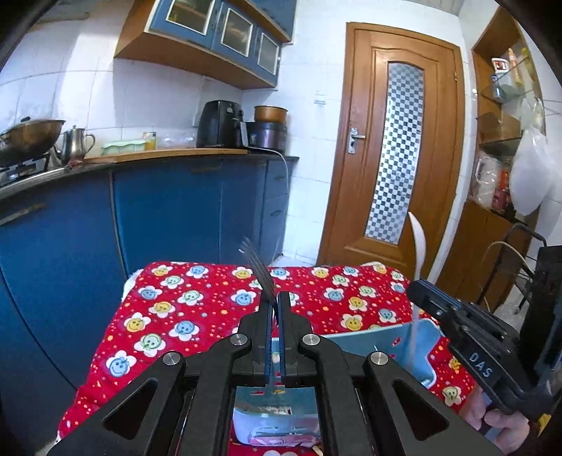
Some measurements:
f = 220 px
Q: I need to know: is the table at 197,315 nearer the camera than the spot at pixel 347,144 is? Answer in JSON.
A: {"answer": true}
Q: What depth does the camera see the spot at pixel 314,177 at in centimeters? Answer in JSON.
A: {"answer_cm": 145.3}
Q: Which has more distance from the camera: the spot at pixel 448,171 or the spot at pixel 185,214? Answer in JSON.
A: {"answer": "spot at pixel 448,171"}
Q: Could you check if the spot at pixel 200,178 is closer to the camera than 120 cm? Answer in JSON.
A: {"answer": true}
